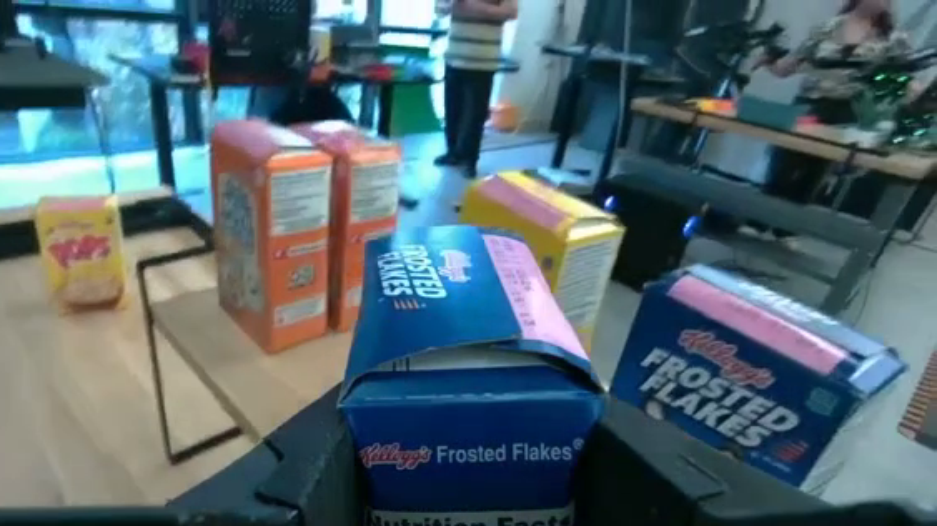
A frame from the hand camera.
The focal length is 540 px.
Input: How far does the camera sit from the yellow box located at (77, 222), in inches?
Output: 21.9 inches
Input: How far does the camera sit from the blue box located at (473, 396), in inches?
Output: 3.2 inches
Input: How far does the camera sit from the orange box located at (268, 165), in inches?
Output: 10.8 inches
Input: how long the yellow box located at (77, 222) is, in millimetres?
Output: 125 millimetres
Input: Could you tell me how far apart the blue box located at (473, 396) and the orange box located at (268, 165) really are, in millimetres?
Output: 227 millimetres
